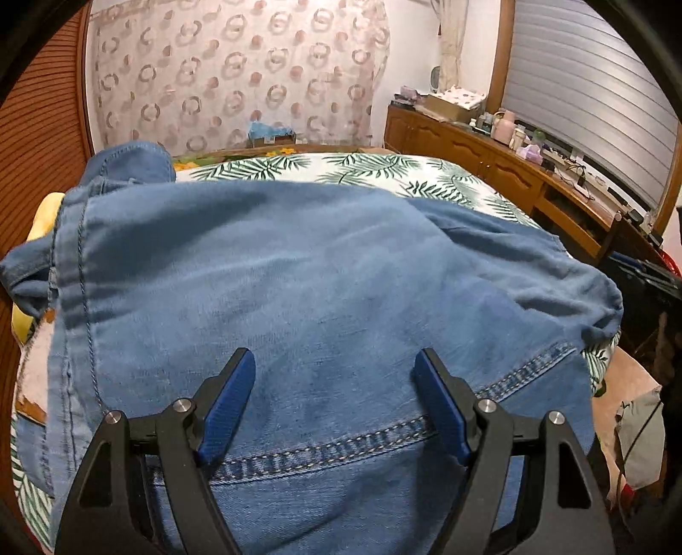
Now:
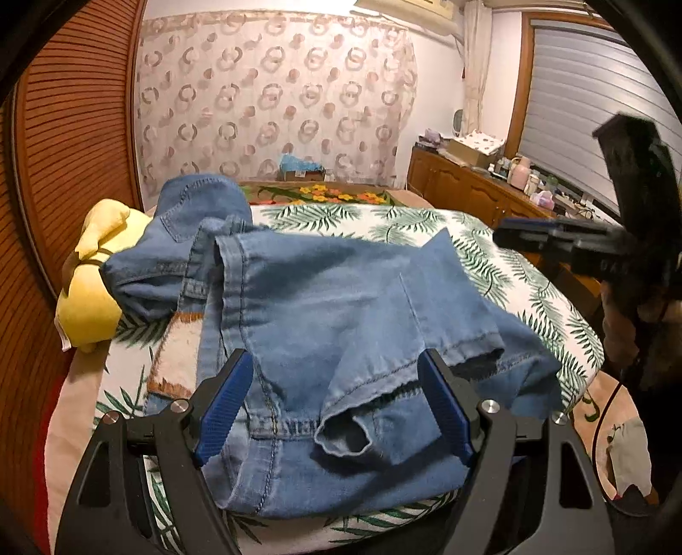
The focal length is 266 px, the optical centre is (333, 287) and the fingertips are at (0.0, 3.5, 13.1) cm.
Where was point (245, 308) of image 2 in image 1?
[88, 297]
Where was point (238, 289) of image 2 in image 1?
[76, 272]
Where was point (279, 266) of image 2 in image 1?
[129, 232]
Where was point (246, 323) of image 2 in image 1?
[94, 318]
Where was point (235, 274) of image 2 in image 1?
[69, 252]
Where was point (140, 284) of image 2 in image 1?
[28, 282]
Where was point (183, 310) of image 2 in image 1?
[51, 307]
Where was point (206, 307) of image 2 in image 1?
[58, 300]
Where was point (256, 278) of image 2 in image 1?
[95, 254]
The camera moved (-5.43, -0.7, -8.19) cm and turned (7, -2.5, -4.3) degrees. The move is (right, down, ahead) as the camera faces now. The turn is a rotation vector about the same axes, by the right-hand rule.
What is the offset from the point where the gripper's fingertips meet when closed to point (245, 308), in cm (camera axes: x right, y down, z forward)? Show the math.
Match in image 1: (88, 297)
Lens distortion: too large to triangulate
Estimated depth ≈ 17.2 cm
Right of the camera ≈ -6.0 cm
Down from the camera ≈ 1.4 cm
From the fingertips = (right, down, depth) - fingertips = (-6.0, 1.4, 17.2) - (0.0, 3.5, 13.1) = (-6.0, -2.1, 4.1) cm
Between the fingers? no
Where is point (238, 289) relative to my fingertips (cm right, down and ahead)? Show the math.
Match in image 1: (76, 272)
Lens distortion: too large to triangulate
Estimated depth ≈ 16.6 cm
Right of the camera ≈ -6.2 cm
Down from the camera ≈ 0.1 cm
From the fingertips = (right, down, depth) - fingertips = (-6.2, 0.1, 16.6) - (0.0, 3.5, 13.1) = (-6.2, -3.4, 3.5) cm
Between the fingers? no
